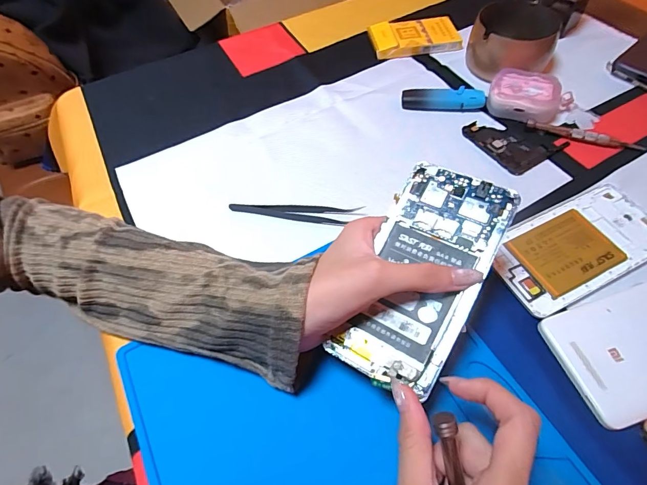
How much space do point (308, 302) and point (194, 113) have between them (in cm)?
29.9

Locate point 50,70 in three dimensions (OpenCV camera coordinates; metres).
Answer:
(-0.514, -0.324, 0.743)

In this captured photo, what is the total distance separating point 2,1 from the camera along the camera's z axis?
0.696m

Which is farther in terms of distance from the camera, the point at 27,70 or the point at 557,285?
the point at 27,70

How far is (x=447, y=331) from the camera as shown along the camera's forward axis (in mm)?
230

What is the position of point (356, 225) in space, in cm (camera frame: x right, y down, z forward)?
(2.2, -1.1, 26.2)

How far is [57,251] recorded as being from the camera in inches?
10.86

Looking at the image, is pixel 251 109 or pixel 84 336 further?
pixel 84 336

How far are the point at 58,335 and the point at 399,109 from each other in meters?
1.164

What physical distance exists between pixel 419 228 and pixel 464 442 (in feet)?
0.405

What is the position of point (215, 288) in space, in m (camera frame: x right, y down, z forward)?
(-0.068, 0.029, 0.247)

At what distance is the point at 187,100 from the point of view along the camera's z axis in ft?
1.470

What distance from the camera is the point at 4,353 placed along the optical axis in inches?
42.83

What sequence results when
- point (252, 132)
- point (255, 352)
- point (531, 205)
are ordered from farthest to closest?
point (252, 132) → point (531, 205) → point (255, 352)

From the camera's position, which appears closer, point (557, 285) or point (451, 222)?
point (451, 222)

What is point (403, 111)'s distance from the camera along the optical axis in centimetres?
41.5

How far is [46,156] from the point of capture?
52.8 centimetres

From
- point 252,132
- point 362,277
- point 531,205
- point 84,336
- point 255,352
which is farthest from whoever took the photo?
point 84,336

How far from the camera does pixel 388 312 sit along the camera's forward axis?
0.798ft

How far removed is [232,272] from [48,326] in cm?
116.5

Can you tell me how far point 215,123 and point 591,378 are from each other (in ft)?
1.294

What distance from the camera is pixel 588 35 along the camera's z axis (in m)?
0.474

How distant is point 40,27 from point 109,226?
727mm
